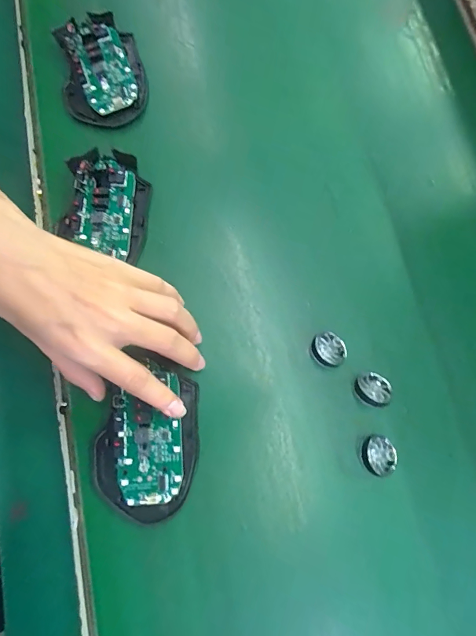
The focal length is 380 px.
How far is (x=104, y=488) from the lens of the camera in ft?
0.895

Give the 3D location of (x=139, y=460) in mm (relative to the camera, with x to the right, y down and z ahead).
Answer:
(-69, 99, 268)

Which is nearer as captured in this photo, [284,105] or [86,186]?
[86,186]

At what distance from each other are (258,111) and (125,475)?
4.369 feet

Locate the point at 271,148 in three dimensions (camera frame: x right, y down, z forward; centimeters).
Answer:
(11.9, -60.6, 137.4)

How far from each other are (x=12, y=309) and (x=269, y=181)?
1.370 m

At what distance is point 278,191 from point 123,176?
121.0 centimetres

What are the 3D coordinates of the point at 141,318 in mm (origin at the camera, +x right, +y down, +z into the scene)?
(-61, 0, 240)

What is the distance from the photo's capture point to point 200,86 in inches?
55.69

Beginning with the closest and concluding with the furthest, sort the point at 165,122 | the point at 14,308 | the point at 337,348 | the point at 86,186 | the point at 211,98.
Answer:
the point at 14,308 < the point at 337,348 < the point at 86,186 < the point at 211,98 < the point at 165,122

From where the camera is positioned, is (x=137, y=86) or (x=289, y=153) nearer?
(x=137, y=86)

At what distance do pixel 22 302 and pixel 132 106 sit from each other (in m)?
0.225

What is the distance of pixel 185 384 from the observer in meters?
0.282

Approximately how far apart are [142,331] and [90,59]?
0.956 ft

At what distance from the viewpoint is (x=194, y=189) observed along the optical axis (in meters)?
1.655

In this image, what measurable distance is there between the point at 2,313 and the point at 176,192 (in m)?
1.569

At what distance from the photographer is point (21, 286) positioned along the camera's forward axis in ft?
0.720

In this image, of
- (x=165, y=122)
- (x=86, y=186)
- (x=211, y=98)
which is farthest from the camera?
(x=165, y=122)

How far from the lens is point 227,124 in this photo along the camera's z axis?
144.6 centimetres

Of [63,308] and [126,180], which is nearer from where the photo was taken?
[63,308]

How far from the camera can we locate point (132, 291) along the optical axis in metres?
0.243

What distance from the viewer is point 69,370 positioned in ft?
0.856

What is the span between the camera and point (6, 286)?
0.717ft
